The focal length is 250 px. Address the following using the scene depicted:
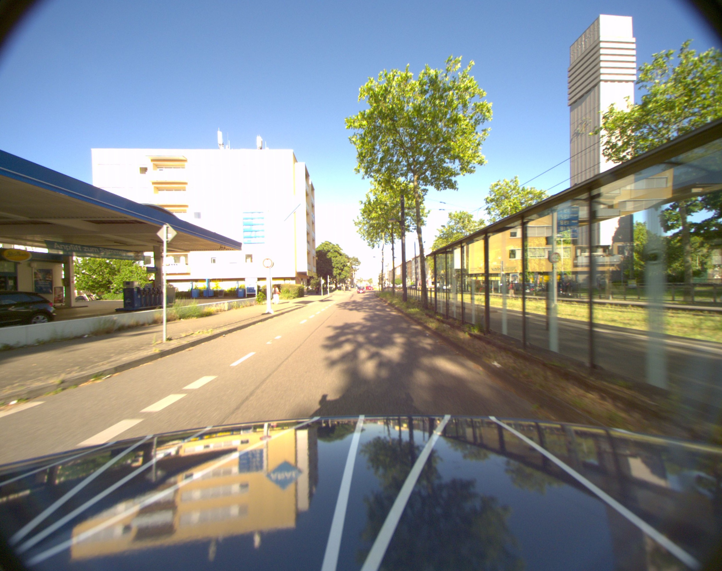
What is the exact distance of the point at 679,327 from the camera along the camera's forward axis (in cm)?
773

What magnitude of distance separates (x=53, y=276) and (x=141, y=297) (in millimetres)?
7428

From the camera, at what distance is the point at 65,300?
18.1m

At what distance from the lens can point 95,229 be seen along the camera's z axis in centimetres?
1403

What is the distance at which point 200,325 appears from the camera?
1075cm

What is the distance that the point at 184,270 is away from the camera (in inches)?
1308

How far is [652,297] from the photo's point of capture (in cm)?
250

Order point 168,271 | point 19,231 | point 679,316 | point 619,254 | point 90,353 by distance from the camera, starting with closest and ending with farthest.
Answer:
point 90,353
point 679,316
point 19,231
point 168,271
point 619,254

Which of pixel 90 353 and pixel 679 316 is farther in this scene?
pixel 679 316

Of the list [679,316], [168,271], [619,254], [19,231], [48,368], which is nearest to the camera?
[48,368]

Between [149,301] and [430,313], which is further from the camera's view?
[149,301]

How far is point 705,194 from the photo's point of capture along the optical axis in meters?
3.20

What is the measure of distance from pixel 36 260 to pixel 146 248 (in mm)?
5915

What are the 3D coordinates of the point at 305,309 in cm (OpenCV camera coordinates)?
(-425, 157, 1906)

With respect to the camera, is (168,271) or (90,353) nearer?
(90,353)

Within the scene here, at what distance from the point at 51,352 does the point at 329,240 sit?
215 ft

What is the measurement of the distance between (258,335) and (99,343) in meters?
4.27

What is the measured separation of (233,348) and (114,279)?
123ft

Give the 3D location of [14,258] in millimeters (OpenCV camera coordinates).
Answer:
(-21284, -1805, 15504)

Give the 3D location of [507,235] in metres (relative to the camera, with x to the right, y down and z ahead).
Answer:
(3.23, -1.18, 5.63)

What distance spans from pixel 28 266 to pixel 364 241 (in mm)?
32075

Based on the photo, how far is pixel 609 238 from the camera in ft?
123

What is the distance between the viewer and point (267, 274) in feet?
113
